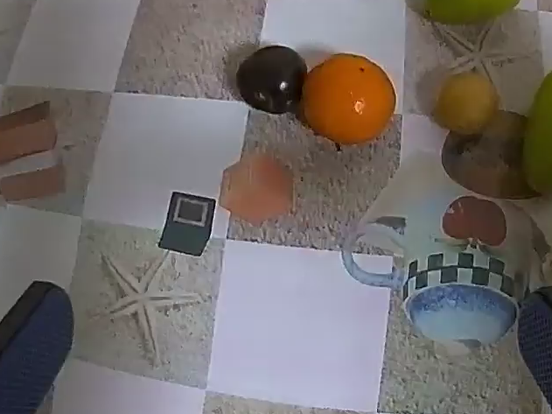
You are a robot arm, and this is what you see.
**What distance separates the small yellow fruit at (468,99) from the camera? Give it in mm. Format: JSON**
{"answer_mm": 203}

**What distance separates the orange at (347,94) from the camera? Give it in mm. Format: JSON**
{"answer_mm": 198}

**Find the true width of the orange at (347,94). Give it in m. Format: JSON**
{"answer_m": 0.035}

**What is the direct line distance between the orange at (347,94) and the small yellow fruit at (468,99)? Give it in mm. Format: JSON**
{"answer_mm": 49}

